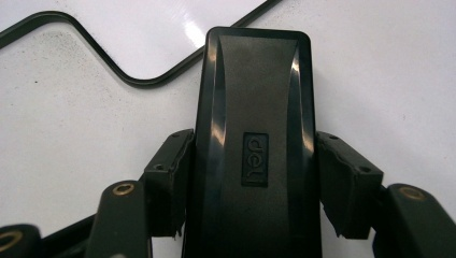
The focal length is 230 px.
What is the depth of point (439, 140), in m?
0.119
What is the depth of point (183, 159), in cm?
7.3
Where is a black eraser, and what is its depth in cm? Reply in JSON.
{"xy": [253, 133], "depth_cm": 8.2}
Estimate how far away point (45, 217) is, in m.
0.106
